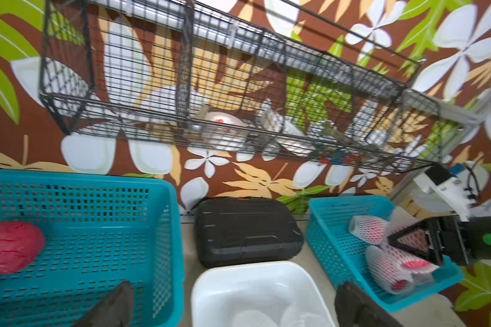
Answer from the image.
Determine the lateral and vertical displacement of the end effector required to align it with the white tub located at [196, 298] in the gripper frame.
Left 64 millimeters / down 241 millimeters
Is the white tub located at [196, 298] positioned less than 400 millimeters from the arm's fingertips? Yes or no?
Yes
